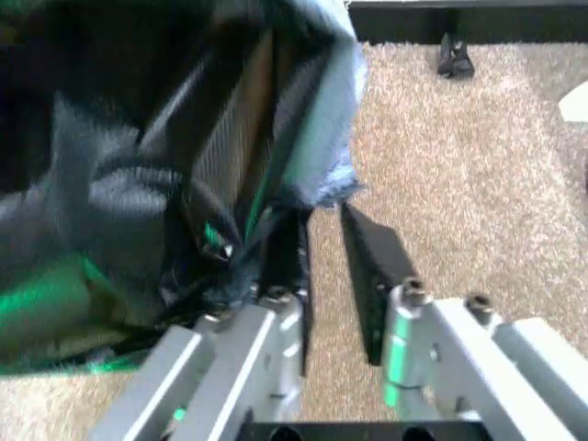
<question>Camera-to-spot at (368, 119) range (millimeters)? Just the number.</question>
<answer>411</answer>
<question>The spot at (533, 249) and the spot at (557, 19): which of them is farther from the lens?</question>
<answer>spot at (557, 19)</answer>
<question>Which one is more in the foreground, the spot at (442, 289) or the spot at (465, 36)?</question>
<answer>spot at (442, 289)</answer>
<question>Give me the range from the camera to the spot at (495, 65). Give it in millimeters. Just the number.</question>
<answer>440</answer>
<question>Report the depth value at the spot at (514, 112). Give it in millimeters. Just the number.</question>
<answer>411</answer>
